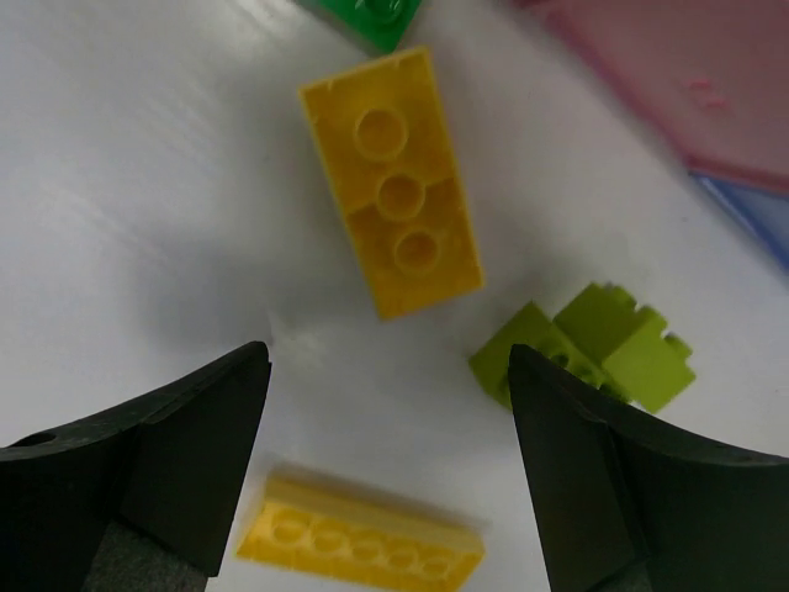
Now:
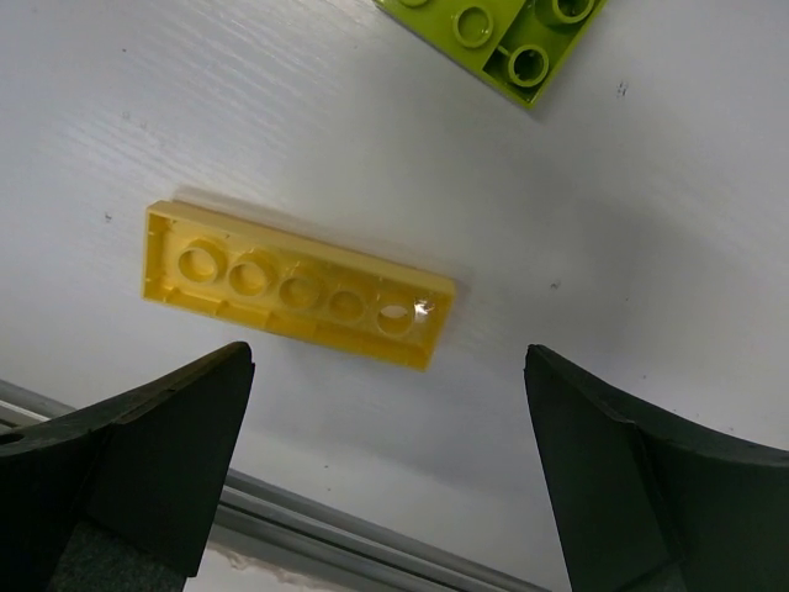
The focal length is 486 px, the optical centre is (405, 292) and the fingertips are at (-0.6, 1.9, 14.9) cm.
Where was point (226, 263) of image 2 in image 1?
[310, 527]
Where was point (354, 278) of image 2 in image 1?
[407, 542]
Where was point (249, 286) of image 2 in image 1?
[325, 543]
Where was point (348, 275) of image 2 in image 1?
[402, 540]
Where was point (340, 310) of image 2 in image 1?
[394, 561]
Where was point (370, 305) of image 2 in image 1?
[418, 559]
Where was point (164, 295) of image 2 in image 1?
[252, 551]
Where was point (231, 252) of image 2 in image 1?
[318, 519]
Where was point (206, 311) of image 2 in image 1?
[288, 565]
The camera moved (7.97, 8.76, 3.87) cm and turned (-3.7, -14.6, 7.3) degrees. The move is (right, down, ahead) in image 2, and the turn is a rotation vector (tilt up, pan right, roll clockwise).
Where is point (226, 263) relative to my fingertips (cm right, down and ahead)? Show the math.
In image 1: (310, 527)
Lens distortion: small
Without the rotation = (310, 527) rotated by (3.7, 14.6, -7.3) degrees = (463, 489)
Parallax in x = 463 - 226 = 237 px
Pixels from centre = 463 - 405 = 58 px
Depth = (focal length * move right - pixels from centre * move ahead) / parallax = (486 * 7.97 - 58 * 3.87) / 237 = (3873.42 - 224.46) / 237 = 3648.96 / 237 = 15.4 cm
Right of the camera = (x - centre x) * depth / focal length = (226 - 405) * 15.4 / 486 = -5.7 cm
Down from the camera = (y - centre y) * depth / focal length = (263 - 292) * 15.4 / 486 = -0.9 cm
Offset = (right, down, depth) - fingertips = (-5.7, -0.9, 15.4) - (-0.6, 1.9, 14.9) = (-5.1, -2.8, 0.5) cm
Is that point where the fingertips would close? no
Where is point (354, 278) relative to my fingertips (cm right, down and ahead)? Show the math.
In image 1: (407, 542)
Lens distortion: small
Without the rotation = (407, 542) rotated by (3.7, 14.6, -7.3) degrees = (562, 503)
Parallax in y = 503 - 278 = 225 px
Pixels from centre = 503 - 292 = 211 px
Depth = (focal length * move down - pixels from centre * move ahead) / parallax = (486 * 8.76 - 211 * 3.87) / 225 = (4257.36 - 816.57) / 225 = 3440.79 / 225 = 15.3 cm
Right of the camera = (x - centre x) * depth / focal length = (354 - 405) * 15.3 / 486 = -1.6 cm
Down from the camera = (y - centre y) * depth / focal length = (278 - 292) * 15.3 / 486 = -0.4 cm
Offset = (right, down, depth) - fingertips = (-1.6, -0.4, 15.3) - (-0.6, 1.9, 14.9) = (-1.0, -2.3, 0.4) cm
Is that point where the fingertips would close? no
